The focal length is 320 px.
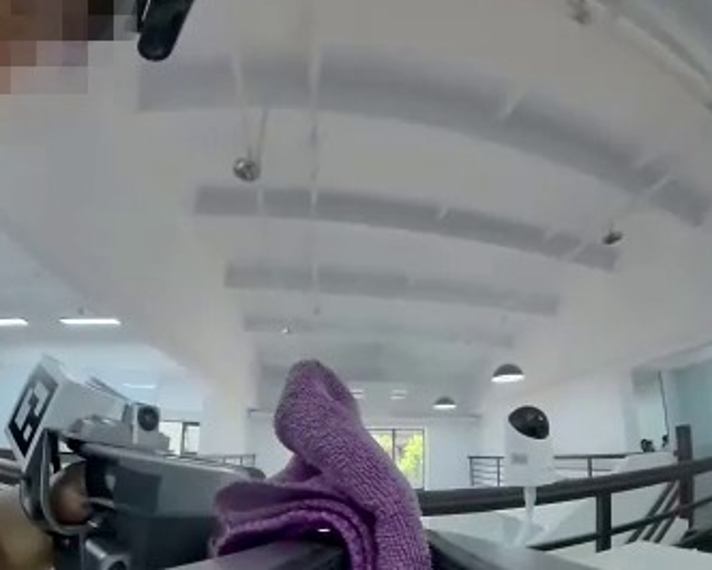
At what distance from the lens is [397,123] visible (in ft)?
9.02

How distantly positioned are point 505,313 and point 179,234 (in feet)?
17.75

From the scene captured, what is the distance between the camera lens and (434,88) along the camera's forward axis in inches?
100.76

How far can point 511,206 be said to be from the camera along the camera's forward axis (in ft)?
12.35

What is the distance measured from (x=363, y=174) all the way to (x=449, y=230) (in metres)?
1.28

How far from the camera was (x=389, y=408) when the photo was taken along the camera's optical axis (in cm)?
706.6

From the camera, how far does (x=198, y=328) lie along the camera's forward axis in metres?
4.45

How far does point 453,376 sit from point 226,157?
253.03 inches

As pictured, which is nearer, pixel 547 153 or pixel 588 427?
pixel 547 153

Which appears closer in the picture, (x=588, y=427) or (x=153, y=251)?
(x=153, y=251)

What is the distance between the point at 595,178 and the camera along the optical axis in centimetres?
286.8

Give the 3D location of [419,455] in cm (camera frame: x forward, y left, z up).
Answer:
(665.2, -144.6, -389.6)

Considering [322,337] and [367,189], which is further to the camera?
[322,337]

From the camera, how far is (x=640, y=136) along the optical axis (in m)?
2.42

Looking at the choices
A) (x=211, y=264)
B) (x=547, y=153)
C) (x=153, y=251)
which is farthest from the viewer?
(x=211, y=264)

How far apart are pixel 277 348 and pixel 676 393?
26.705ft

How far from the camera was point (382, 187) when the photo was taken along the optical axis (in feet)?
12.26

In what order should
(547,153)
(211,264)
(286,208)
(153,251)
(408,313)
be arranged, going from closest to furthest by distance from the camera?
(547,153), (153,251), (286,208), (211,264), (408,313)

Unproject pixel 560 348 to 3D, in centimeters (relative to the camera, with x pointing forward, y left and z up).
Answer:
(533.4, -384.9, -102.4)

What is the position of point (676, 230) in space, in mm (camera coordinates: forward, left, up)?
(3270, -4160, 1031)

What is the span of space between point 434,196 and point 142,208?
3054mm

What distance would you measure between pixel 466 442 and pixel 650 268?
5.35 metres

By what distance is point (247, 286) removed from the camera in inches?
202.38
